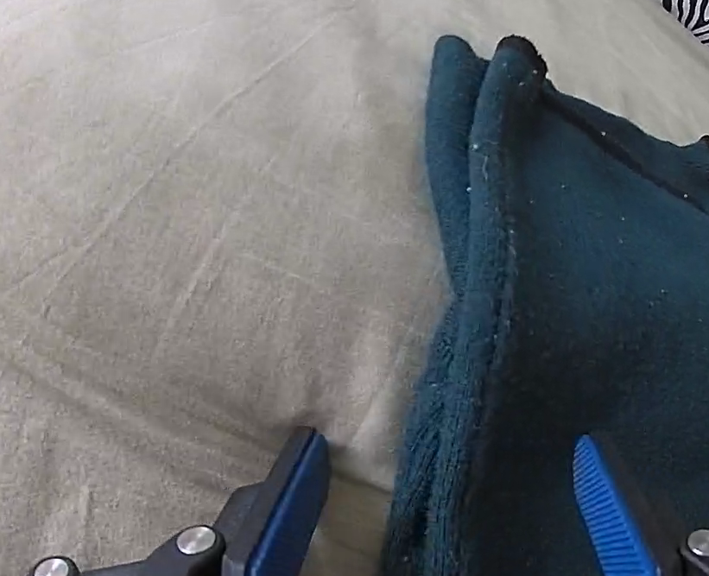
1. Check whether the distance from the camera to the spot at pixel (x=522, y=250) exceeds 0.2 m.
no
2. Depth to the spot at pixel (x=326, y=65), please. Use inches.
6.9
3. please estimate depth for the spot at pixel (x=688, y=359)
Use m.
0.157
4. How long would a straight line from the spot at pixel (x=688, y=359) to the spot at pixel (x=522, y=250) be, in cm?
7.7
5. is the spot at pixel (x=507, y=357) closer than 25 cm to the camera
yes
